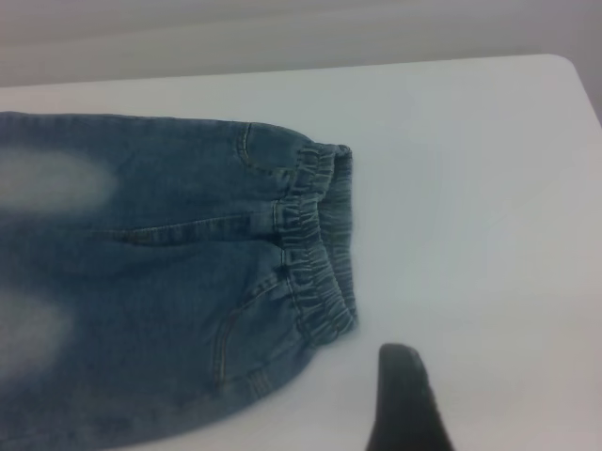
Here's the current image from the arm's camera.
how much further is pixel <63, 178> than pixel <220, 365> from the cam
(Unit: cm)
13.1
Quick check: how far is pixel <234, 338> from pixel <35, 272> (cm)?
19.5
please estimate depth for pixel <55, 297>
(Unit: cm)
49.1
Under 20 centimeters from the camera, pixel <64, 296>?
no
